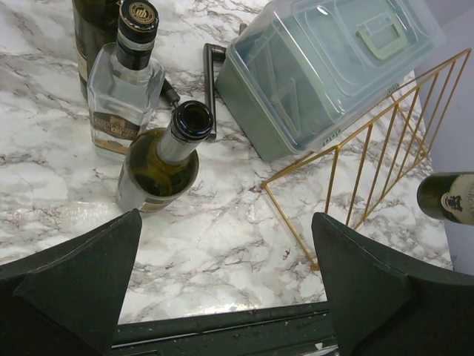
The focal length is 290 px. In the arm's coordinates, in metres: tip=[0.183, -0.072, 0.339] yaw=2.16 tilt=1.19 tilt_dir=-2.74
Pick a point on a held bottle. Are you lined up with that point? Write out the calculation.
Held bottle: pixel (447, 196)
Spot straight below the gripper: (141, 248)
Error right in the picture ≈ 0.360 m
Error up in the picture ≈ 0.066 m
Picture right, in the arm's axes = (cos(yaw), sin(yaw)) = (cos(2.16), sin(2.16)) = (-0.556, 0.831)
Picture up, in the arm's axes = (-sin(yaw), cos(yaw)) = (-0.831, -0.556)
Move = error right × picture right + error up × picture up = 0.360 × (-0.556, 0.831) + 0.066 × (-0.831, -0.556) = (-0.255, 0.262) m
Target = tip + move = (0.183, -0.072) + (-0.255, 0.262) = (-0.072, 0.190) m
Distance to move = √((-0.255)² + 0.262²) = 0.366 m
Lined up (within 0.02 m)? 0.366 ≥ 0.02, so no
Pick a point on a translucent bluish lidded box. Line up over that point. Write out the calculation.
Translucent bluish lidded box: pixel (333, 67)
Spot straight below the gripper: (141, 248)
Error right in the picture ≈ 0.205 m
Error up in the picture ≈ 0.238 m
Picture right, in the arm's axes = (cos(yaw), sin(yaw)) = (cos(2.16), sin(2.16)) = (-0.556, 0.831)
Picture up, in the arm's axes = (-sin(yaw), cos(yaw)) = (-0.831, -0.556)
Move = error right × picture right + error up × picture up = 0.205 × (-0.556, 0.831) + 0.238 × (-0.831, -0.556) = (-0.312, 0.038) m
Target = tip + move = (0.183, -0.072) + (-0.312, 0.038) = (-0.129, -0.034) m
Distance to move = √((-0.312)² + 0.038²) = 0.314 m
Lined up before moving (within 0.02 m)? 0.314 ≥ 0.02, so no
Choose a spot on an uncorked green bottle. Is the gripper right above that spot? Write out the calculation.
Uncorked green bottle: pixel (167, 159)
Spot straight below the gripper: (141, 248)
Error right in the picture ≈ -0.014 m, after correcting for the viewing angle (in raw pixels, the point is right of the landing spot)
Error up in the picture ≈ 0.062 m
Picture right, in the arm's axes = (cos(yaw), sin(yaw)) = (cos(2.16), sin(2.16)) = (-0.556, 0.831)
Picture up, in the arm's axes = (-sin(yaw), cos(yaw)) = (-0.831, -0.556)
Move = error right × picture right + error up × picture up = -0.014 × (-0.556, 0.831) + 0.062 × (-0.831, -0.556) = (-0.044, -0.046) m
Target = tip + move = (0.183, -0.072) + (-0.044, -0.046) = (0.139, -0.118) m
Distance to move = √((-0.044)² + (-0.046)²) = 0.064 m
Lined up (within 0.02 m)? 0.064 ≥ 0.02, so no
